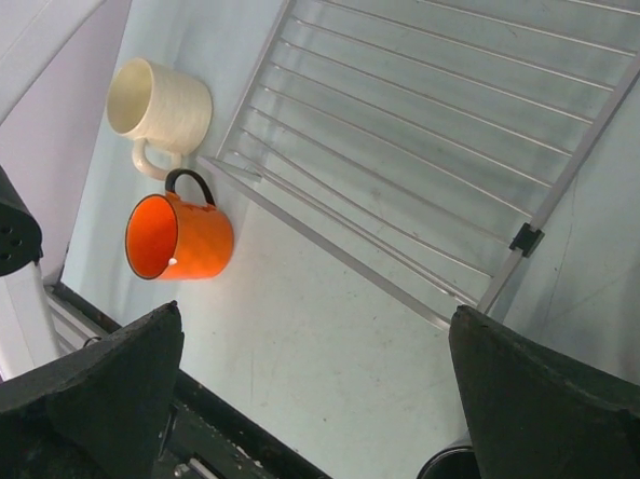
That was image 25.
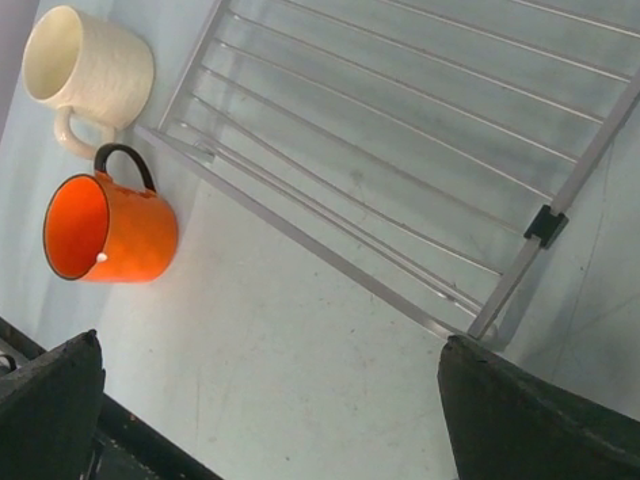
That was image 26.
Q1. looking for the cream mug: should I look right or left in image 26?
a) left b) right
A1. a

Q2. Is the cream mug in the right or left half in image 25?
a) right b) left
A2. b

